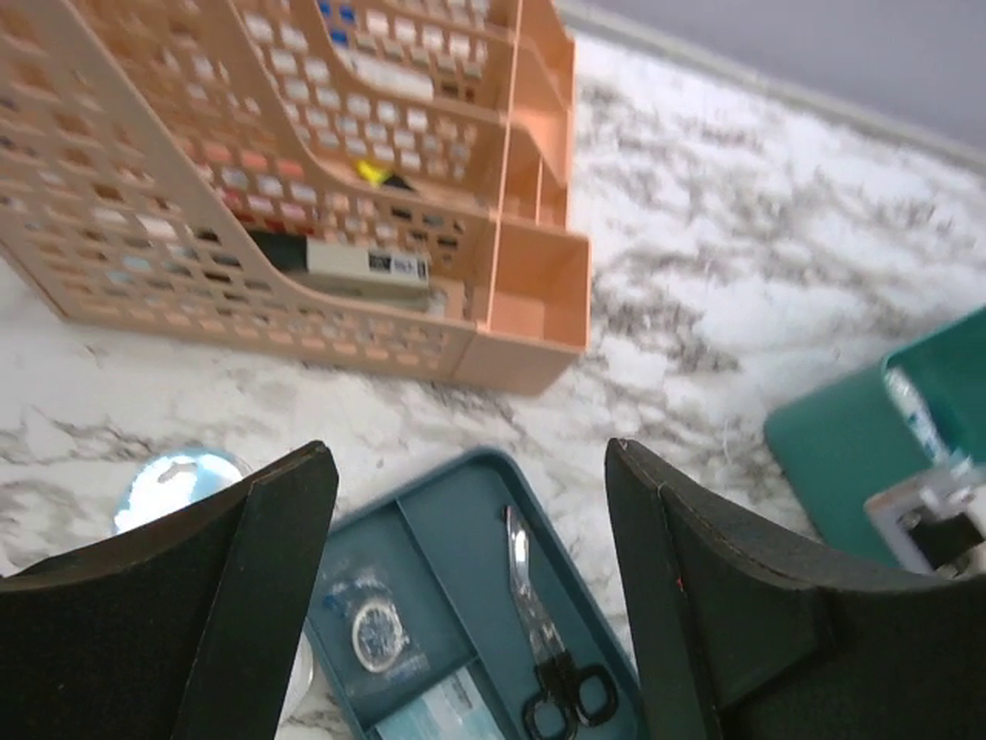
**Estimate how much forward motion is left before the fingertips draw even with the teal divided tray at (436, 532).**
Roughly 0.091 metres.

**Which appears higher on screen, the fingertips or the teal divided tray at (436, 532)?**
The fingertips.

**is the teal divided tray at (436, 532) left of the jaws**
Yes

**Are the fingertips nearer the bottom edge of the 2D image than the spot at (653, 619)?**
No.

